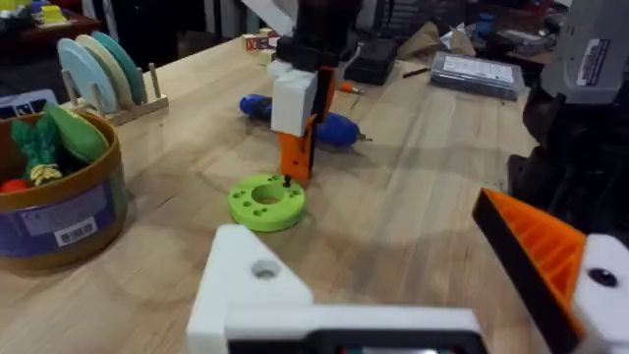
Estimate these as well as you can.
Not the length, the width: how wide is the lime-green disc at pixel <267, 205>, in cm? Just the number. 8.5
